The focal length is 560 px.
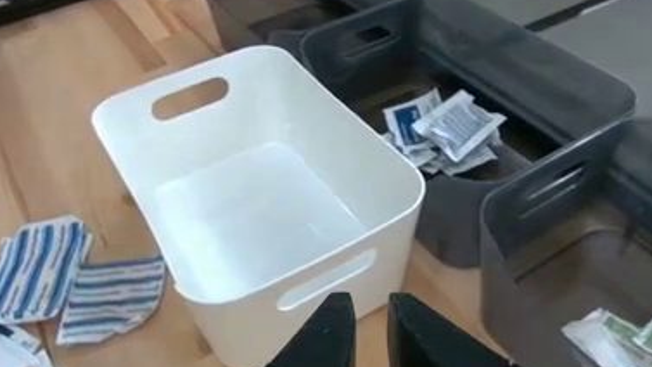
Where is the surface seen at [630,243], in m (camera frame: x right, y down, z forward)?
(0.192, 0.038, 0.349)

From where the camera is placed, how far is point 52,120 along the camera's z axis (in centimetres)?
50.2

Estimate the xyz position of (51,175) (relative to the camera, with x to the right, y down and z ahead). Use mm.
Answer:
(-218, -6, 445)

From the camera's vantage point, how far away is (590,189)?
34.2 centimetres

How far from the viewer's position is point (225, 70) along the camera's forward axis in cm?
39.9

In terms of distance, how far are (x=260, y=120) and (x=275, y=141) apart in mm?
22

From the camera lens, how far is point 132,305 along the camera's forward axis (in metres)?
0.343

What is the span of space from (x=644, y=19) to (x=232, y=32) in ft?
7.556

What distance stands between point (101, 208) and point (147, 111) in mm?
86

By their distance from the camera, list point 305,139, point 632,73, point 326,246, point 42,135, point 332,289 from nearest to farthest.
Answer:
1. point 332,289
2. point 326,246
3. point 305,139
4. point 42,135
5. point 632,73

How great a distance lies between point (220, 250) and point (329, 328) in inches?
11.70

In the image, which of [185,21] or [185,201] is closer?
[185,201]

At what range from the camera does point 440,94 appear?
18.82 inches

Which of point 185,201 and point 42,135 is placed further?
point 42,135

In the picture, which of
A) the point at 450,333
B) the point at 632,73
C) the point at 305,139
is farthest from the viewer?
the point at 632,73

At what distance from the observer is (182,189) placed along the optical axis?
41.7 centimetres

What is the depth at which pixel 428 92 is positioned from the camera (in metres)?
0.480

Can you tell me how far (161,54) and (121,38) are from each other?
0.063 metres

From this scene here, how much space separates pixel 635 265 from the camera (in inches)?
13.27

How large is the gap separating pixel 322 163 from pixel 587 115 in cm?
18.1

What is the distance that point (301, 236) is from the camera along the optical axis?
1.240ft

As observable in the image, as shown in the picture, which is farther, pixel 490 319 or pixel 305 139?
pixel 305 139

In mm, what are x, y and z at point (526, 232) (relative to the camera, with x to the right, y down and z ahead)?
(117, 29, 326)
